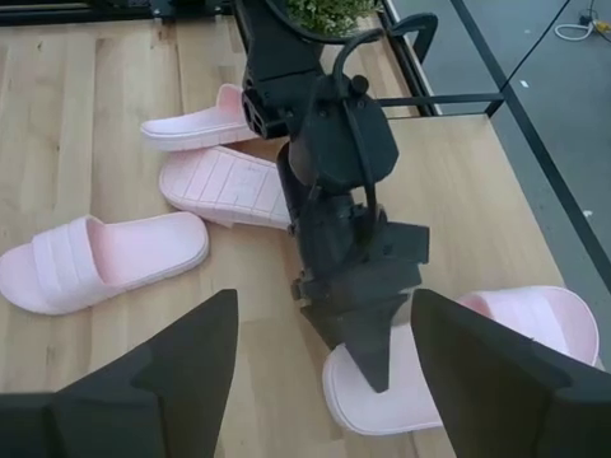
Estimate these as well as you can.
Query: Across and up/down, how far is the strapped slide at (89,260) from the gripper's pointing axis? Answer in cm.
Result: 24.2 cm left / 13.9 cm down
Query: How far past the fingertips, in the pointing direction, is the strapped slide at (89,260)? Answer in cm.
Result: ~33.4 cm
